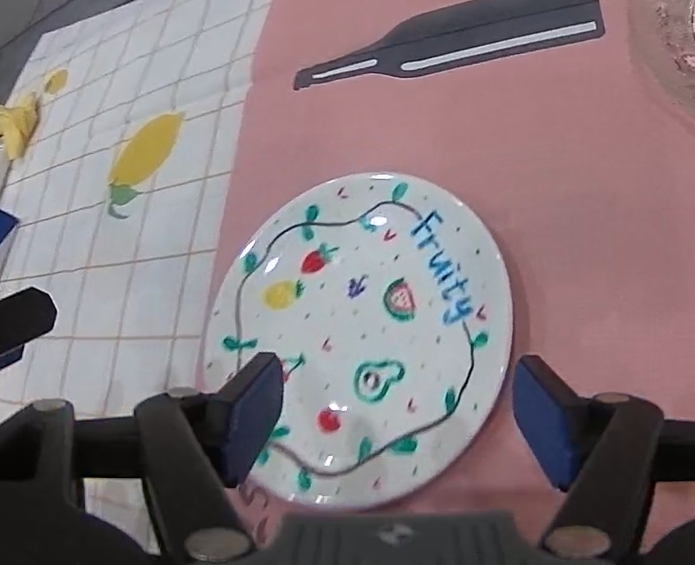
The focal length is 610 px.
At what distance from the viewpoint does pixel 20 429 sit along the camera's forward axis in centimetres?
8.0

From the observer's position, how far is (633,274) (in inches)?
8.15

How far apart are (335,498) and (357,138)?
169 millimetres

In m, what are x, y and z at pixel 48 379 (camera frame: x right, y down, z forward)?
(-0.193, 0.066, 0.363)

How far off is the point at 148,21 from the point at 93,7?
52.57 inches

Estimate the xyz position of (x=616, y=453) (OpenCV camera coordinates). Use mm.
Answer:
(35, 24, 74)

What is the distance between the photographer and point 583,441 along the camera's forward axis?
0.090 m

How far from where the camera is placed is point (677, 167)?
20.9cm

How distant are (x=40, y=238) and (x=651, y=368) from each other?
0.417 metres

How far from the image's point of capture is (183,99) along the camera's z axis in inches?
15.19

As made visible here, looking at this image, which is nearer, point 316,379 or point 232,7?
point 316,379

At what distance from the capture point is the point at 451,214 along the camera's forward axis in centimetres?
24.2

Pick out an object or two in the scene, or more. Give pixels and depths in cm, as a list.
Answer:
- white plate (360,334): 25.2 cm

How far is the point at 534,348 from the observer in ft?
0.715

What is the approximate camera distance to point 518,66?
262 mm

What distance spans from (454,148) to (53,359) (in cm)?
28.1

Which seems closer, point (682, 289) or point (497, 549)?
point (497, 549)

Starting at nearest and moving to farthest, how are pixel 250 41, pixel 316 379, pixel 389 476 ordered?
pixel 389 476
pixel 316 379
pixel 250 41
